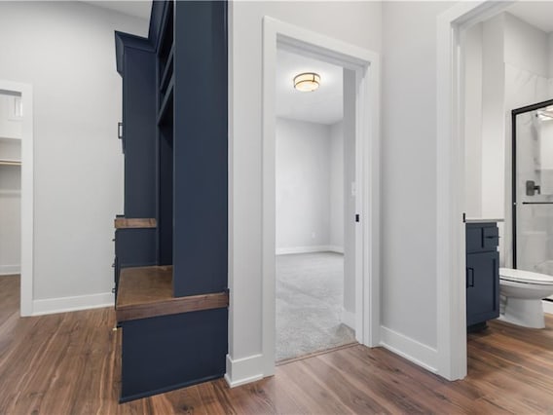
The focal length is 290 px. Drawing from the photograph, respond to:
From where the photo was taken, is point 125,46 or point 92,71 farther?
point 92,71

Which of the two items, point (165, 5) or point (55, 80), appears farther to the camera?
point (55, 80)

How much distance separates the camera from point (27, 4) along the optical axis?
8.77 ft

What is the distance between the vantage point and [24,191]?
2.62 m

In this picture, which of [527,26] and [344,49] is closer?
[344,49]

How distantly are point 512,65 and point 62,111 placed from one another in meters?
4.53

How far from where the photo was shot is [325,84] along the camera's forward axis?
4.61 m

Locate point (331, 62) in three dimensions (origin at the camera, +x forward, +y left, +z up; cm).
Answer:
(209, -39, 102)

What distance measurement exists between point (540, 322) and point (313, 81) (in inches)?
142

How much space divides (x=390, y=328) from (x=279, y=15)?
217 cm

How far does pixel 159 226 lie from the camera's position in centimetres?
231

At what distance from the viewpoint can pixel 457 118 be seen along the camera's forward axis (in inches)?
67.9

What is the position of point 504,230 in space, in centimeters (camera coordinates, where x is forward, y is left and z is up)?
(311, -234, -24)

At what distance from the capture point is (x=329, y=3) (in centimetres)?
197

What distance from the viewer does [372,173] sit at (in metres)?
2.10

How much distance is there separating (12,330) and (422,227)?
318 centimetres

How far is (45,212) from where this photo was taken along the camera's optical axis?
8.94 feet

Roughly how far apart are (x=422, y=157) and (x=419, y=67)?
576 millimetres

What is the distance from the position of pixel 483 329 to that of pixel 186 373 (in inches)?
91.4

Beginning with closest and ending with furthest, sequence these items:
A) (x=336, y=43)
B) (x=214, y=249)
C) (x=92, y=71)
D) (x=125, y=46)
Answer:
(x=214, y=249)
(x=336, y=43)
(x=125, y=46)
(x=92, y=71)

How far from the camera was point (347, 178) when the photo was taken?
100 inches

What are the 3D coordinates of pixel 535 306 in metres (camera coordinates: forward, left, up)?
(2.50, -2.12, -0.81)

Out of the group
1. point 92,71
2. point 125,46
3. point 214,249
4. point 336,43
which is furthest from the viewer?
point 92,71
